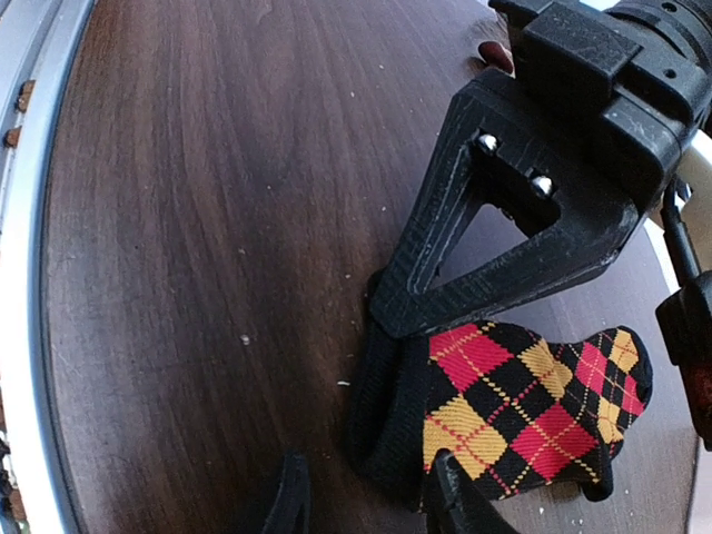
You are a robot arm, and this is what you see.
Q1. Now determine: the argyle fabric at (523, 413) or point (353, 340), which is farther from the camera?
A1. The argyle fabric at (523, 413)

